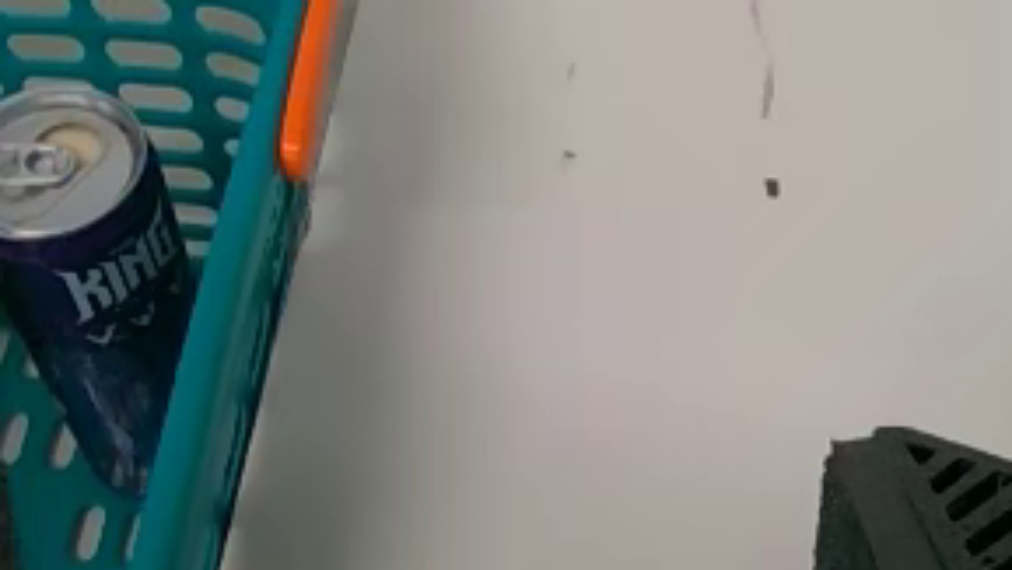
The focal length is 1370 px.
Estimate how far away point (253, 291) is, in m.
0.31
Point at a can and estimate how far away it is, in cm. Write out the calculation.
Location: (64, 211)
Edge pixels: (16, 323), (179, 241)
Apparent size = sqrt((179 - 16)^2 + (323 - 241)^2) = 182 px
True size ≈ 5.2 cm
Depth = focal length * true size / apparent size = 1370 * 5.2 / 182 = 39.1 cm
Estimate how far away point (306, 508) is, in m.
0.33
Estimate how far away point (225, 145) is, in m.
0.47
